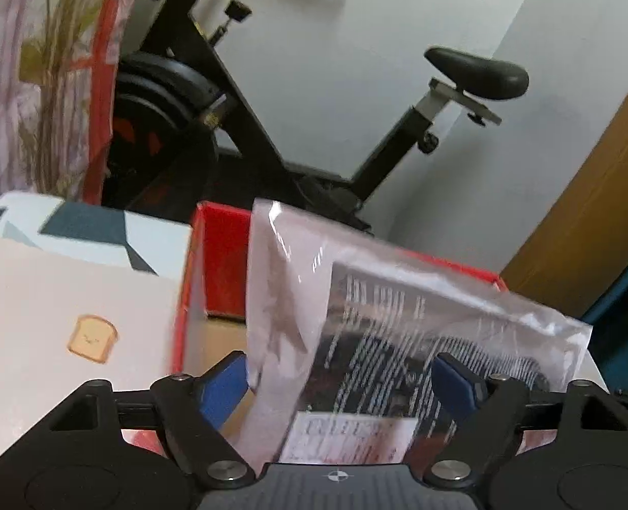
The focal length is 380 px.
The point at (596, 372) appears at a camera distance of 531 millimetres.
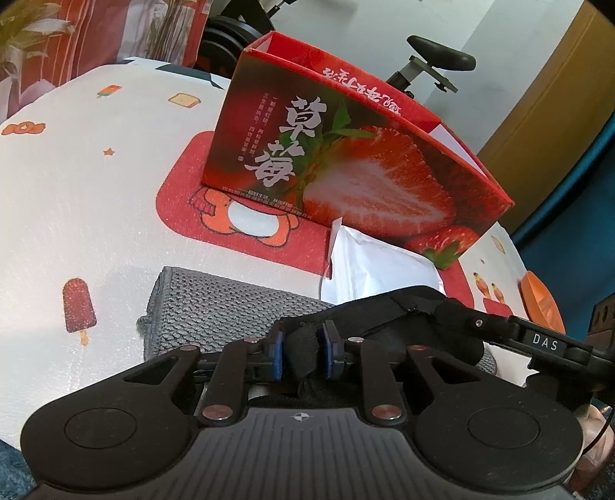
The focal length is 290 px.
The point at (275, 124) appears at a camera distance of 200 millimetres.
